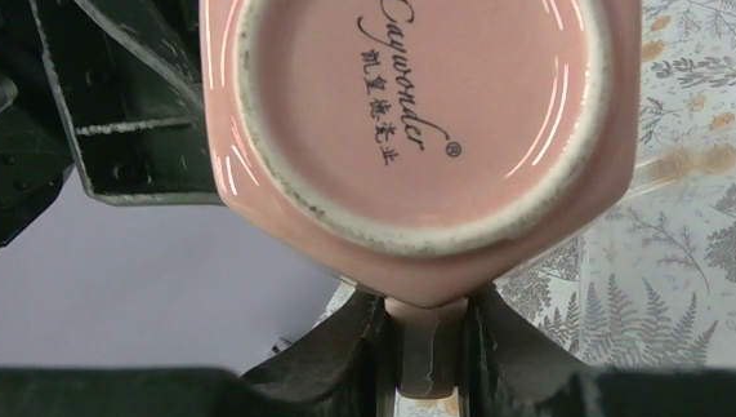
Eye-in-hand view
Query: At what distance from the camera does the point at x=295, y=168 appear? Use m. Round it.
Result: around 0.08 m
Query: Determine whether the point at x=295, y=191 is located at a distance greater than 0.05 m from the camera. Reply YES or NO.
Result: YES
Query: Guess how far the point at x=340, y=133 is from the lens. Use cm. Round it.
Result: around 9 cm
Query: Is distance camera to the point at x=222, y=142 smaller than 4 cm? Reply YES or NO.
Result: NO
